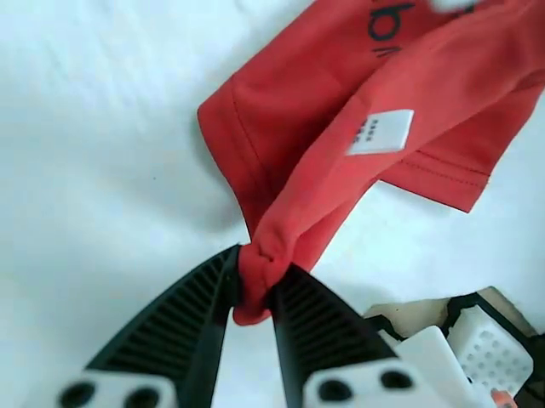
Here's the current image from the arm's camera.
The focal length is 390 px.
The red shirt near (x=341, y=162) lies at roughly 131 millimeters from the camera.
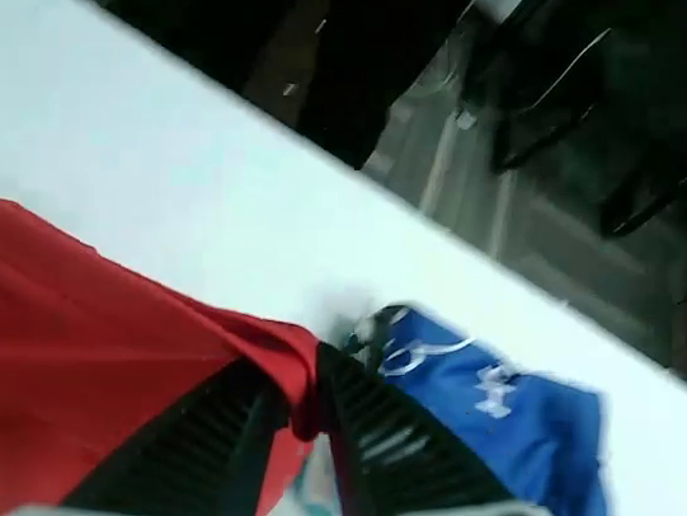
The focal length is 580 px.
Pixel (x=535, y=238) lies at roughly 1705 millimeters from the camera.
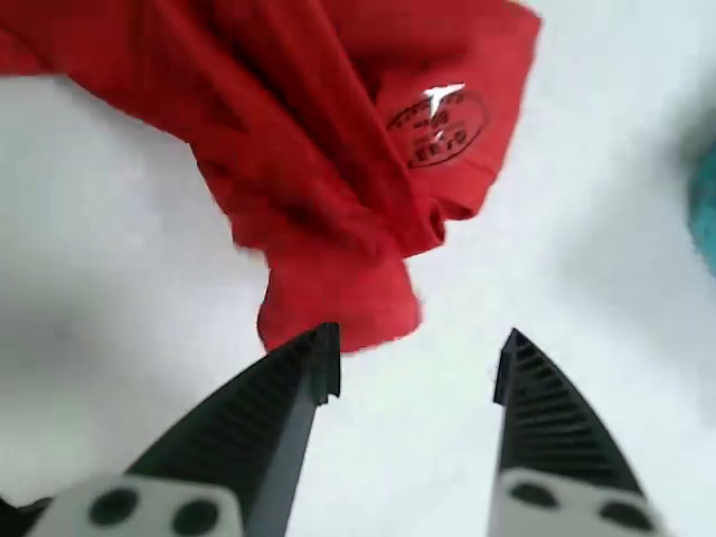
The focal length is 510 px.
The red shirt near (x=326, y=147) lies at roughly 173 millimeters from the camera.
